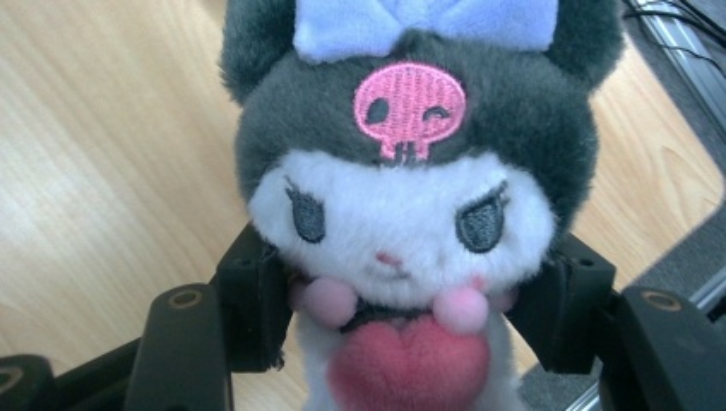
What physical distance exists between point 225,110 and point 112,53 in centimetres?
8.6

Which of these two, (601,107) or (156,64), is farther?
(601,107)

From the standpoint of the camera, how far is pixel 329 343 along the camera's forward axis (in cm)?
7.8

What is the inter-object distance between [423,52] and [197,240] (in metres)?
0.245

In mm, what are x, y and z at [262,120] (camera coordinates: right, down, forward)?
(-19, -16, 71)

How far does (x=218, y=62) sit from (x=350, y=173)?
0.244 m

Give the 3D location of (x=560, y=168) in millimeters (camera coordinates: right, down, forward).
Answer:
(36, -7, 68)

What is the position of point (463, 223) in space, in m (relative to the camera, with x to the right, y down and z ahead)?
(0.019, 0.003, 0.069)

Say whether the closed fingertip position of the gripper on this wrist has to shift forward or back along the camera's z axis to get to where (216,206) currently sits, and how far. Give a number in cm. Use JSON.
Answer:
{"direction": "forward", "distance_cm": 15.5}

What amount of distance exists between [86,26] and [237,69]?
0.879 ft

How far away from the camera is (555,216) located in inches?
2.84

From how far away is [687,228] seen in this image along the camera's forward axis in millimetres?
308

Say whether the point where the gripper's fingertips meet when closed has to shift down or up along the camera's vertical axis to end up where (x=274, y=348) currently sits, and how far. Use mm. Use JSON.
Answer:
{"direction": "down", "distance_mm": 22}

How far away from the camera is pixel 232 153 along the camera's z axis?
269mm

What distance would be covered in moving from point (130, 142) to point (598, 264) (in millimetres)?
288

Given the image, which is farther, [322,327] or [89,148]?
[89,148]

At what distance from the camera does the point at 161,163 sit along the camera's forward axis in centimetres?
26.3

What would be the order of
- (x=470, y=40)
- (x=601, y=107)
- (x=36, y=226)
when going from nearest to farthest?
(x=470, y=40) < (x=36, y=226) < (x=601, y=107)

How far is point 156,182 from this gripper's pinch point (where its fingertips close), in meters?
0.217

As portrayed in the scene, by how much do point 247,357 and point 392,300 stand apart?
0.106ft

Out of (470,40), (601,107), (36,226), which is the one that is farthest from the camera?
(601,107)

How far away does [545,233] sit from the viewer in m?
0.072

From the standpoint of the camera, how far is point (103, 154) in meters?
0.259

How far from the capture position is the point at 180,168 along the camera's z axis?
26.5 cm

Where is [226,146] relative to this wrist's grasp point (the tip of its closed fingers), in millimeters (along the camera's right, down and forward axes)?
(-106, -52, 156)

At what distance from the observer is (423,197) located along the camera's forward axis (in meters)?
0.068

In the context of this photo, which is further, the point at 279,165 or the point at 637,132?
the point at 637,132
